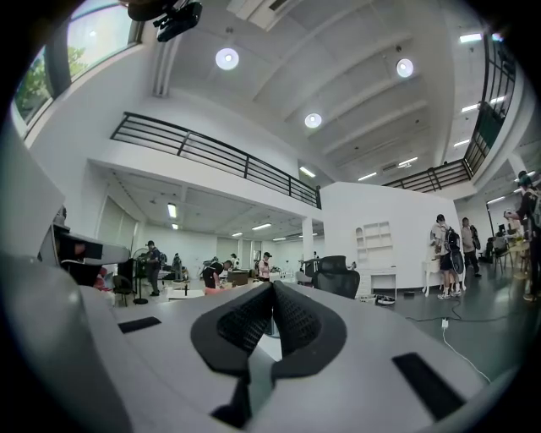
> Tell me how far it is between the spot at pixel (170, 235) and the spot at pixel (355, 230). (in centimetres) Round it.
They're about 898 cm apart.
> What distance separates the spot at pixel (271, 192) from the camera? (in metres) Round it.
The spot at pixel (271, 192) sits about 3.65 m away.
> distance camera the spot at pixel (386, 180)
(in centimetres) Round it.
About 543 cm from the camera.
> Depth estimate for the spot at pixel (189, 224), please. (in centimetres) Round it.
The camera is 592 cm from the spot at pixel (189, 224).
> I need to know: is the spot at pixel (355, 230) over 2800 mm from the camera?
yes
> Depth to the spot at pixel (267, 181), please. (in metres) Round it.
Close to 3.82 m.
